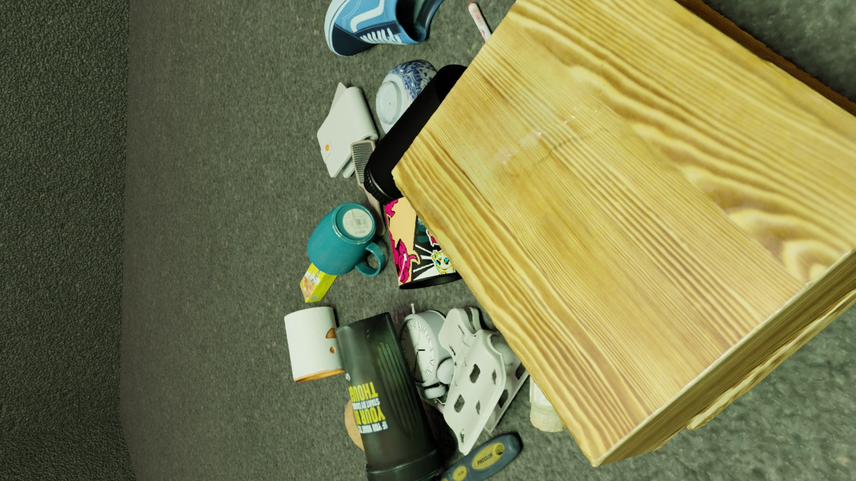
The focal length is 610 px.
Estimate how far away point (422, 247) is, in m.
0.69
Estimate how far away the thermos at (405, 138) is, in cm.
70.8
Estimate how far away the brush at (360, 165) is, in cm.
85.5
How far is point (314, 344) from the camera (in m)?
0.95
